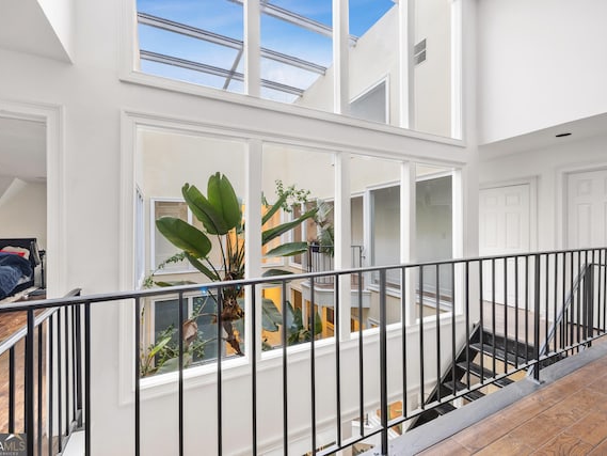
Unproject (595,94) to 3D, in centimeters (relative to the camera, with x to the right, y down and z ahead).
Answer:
(267, -122, 276)

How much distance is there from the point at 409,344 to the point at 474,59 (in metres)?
3.49

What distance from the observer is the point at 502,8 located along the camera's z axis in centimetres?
343

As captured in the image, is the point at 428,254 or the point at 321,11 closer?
the point at 321,11

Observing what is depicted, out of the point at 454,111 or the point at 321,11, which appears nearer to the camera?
the point at 321,11

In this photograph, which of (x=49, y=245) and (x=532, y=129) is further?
(x=532, y=129)

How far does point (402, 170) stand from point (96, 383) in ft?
10.7

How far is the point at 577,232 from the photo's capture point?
3.69 m

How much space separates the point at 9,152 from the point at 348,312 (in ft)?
9.94

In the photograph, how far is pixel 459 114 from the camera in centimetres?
361

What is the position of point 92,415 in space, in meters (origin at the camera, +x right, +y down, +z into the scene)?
(-1.33, 1.18, 1.86)

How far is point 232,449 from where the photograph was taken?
2.25 meters

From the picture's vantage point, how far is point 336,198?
289 cm

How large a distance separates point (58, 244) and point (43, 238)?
1.48 meters

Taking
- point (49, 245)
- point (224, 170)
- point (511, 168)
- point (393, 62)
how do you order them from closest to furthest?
point (49, 245) < point (224, 170) < point (393, 62) < point (511, 168)

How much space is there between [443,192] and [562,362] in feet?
7.00

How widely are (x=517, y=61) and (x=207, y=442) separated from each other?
15.5ft

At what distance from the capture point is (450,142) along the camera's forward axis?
3.50 meters

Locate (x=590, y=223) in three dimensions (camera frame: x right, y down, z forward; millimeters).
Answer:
(3402, -51, 3577)

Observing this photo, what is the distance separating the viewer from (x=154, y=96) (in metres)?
2.06

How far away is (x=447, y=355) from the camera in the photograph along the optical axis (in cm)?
344

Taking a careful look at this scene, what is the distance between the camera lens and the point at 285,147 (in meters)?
2.70

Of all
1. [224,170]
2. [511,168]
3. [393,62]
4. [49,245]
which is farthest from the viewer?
[511,168]
